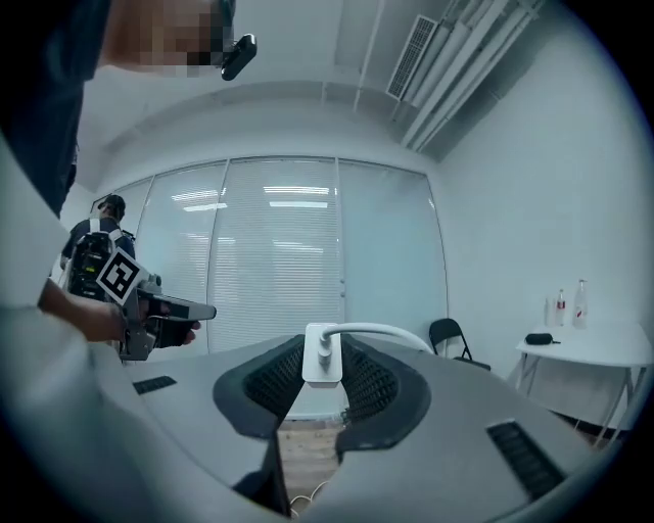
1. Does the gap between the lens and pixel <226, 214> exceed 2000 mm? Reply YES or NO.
NO.
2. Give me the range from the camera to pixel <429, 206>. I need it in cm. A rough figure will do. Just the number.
148
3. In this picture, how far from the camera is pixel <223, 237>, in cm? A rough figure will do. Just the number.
117
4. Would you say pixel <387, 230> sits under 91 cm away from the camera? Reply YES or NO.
NO.
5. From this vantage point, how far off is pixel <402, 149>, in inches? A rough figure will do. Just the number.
62
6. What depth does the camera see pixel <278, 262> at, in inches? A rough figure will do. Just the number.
47
